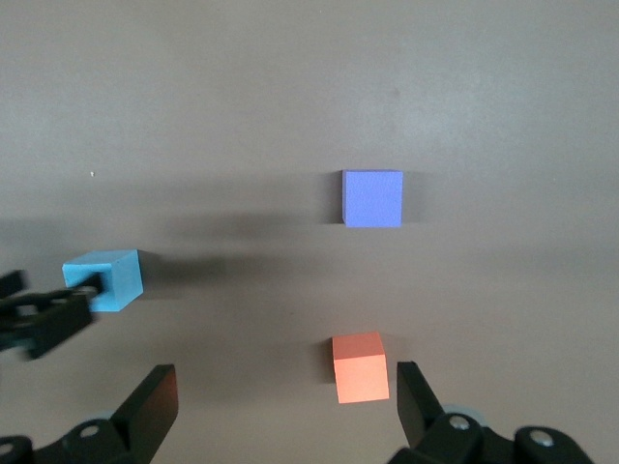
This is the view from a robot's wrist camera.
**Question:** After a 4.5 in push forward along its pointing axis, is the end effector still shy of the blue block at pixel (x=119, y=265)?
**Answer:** yep

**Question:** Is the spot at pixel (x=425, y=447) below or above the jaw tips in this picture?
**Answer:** below

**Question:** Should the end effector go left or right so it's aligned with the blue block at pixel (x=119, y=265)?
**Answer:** left

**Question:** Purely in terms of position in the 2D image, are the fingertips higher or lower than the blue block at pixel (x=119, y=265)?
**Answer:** lower

